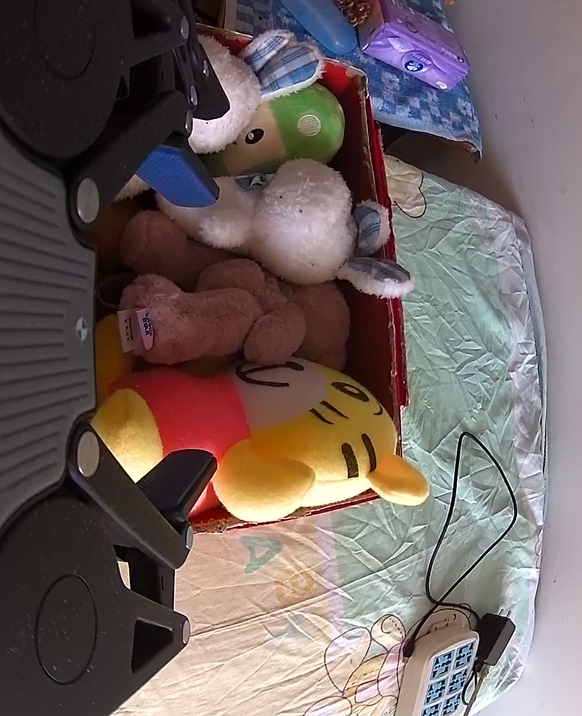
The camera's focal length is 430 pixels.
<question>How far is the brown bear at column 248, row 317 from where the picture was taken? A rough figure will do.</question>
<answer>The depth is 0.23 m.</answer>
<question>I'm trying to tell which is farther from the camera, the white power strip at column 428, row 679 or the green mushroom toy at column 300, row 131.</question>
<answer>The farther one is the white power strip.</answer>
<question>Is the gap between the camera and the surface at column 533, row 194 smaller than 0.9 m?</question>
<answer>Yes</answer>
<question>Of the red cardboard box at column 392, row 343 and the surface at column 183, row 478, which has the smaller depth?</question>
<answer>The surface at column 183, row 478 is nearer.</answer>
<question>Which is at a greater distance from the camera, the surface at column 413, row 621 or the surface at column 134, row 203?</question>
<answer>It's the surface at column 413, row 621.</answer>
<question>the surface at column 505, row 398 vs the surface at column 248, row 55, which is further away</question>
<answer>That's the surface at column 505, row 398.</answer>
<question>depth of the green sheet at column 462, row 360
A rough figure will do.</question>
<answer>It's about 0.47 m away.</answer>
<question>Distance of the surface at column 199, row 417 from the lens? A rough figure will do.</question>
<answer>0.20 m from the camera.</answer>
